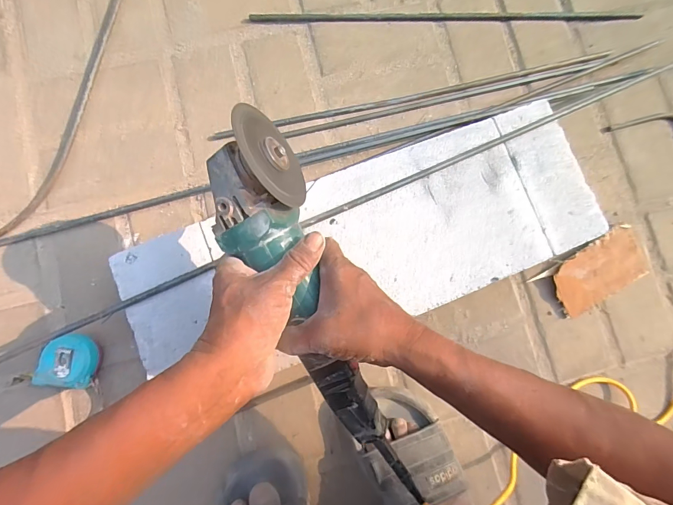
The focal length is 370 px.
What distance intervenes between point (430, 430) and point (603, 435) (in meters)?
0.251

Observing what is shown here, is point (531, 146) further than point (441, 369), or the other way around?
point (531, 146)

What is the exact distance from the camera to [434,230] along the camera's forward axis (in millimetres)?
462

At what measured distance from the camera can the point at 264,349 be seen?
0.870ft

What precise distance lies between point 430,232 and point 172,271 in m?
0.320

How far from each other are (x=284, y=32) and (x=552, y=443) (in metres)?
0.603

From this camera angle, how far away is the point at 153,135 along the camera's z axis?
0.529m

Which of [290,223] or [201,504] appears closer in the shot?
[290,223]

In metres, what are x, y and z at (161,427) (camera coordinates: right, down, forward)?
(-0.110, 0.110, 0.230)

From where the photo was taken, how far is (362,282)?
30.5 centimetres

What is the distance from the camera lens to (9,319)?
1.610 ft

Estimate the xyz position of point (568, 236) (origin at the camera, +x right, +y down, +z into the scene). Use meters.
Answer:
(0.300, -0.021, 0.473)

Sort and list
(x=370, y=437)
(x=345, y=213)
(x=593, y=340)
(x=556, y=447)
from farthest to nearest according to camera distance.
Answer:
(x=593, y=340), (x=345, y=213), (x=370, y=437), (x=556, y=447)

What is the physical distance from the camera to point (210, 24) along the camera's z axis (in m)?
0.549

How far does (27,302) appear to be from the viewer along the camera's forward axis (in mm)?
498

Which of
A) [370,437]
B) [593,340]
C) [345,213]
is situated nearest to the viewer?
[370,437]

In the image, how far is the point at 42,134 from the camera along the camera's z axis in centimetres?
51.8

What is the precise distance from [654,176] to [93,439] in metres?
0.783

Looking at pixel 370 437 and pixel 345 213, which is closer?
pixel 370 437

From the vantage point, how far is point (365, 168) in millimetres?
468

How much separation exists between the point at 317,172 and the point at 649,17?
589 mm

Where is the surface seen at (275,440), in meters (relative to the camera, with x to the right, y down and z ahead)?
(-0.080, 0.251, 0.485)

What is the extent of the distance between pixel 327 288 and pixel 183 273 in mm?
219
